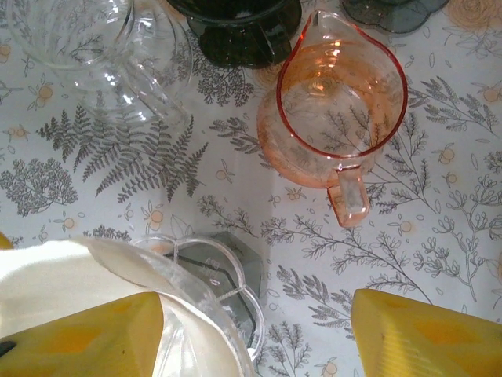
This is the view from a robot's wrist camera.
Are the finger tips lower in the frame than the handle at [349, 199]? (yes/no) Yes
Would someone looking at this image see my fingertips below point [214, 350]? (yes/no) No
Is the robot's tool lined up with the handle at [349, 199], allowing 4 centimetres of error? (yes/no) No
